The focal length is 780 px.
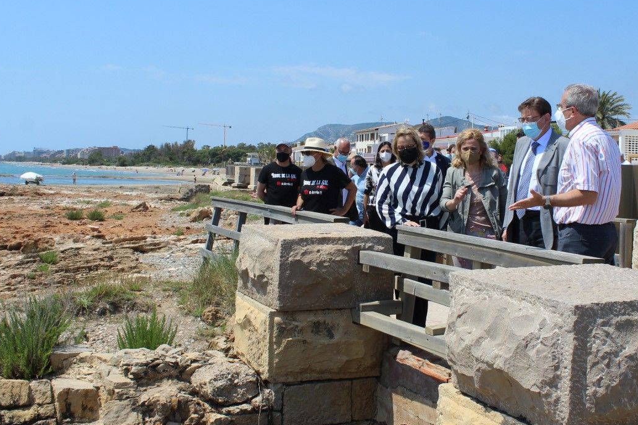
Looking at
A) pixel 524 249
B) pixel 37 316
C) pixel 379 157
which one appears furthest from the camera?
pixel 379 157

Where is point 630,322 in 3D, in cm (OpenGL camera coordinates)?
(104, -37, -257)

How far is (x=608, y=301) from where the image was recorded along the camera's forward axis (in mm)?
2558

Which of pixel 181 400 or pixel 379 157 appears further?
pixel 379 157

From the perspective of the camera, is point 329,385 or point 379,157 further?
point 379,157

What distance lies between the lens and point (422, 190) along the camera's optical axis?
20.3 feet

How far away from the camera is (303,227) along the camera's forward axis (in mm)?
5248

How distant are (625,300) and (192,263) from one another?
8267 mm

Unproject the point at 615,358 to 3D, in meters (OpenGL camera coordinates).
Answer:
(0.99, -0.49, -2.58)

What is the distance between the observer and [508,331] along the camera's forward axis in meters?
2.79

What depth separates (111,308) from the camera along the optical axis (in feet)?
24.8

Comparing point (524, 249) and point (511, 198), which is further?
point (511, 198)

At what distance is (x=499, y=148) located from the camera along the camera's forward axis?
4965 cm

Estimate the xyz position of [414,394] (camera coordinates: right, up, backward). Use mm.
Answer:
(597, -1126, -4875)

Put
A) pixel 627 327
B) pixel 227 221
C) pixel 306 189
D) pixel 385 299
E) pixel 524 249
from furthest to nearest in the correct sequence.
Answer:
pixel 227 221
pixel 306 189
pixel 385 299
pixel 524 249
pixel 627 327

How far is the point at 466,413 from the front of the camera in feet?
10.3

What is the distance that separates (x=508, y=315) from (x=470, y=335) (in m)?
0.25

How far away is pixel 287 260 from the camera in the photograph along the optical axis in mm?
4832

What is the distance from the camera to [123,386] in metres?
5.27

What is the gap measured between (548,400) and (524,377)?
12 cm

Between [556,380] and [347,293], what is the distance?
8.17ft

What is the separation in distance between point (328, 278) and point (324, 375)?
705 millimetres

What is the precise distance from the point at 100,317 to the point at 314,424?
9.42 ft
